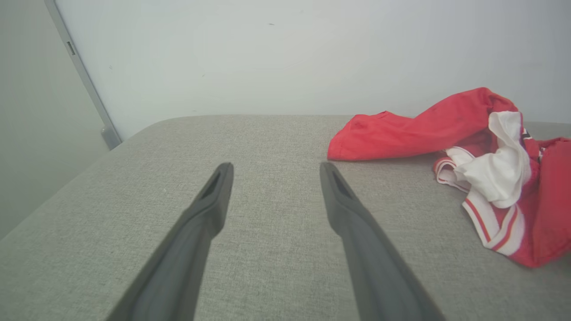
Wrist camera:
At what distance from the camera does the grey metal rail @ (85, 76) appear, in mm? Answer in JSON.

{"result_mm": 679}

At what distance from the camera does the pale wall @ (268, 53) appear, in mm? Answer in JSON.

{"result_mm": 583}

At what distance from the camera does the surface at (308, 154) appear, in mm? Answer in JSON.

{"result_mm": 316}

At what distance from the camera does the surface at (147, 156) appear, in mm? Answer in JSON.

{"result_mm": 352}

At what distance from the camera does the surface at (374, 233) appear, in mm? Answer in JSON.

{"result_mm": 68}

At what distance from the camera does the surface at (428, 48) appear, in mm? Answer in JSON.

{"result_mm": 523}

